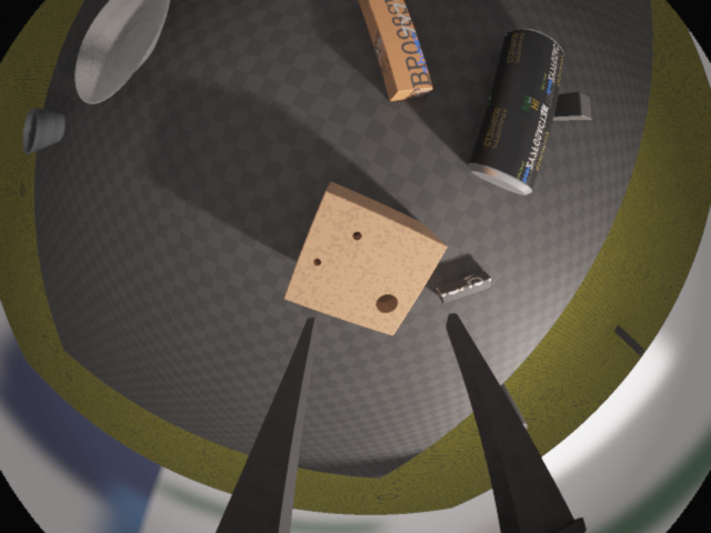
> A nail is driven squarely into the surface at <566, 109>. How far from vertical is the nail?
90 degrees.
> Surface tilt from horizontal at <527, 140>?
12 degrees.
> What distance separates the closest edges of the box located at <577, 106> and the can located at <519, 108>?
0.4 inches.
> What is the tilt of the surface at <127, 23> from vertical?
48 degrees.
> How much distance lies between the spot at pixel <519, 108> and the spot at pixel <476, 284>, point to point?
6.0 inches.
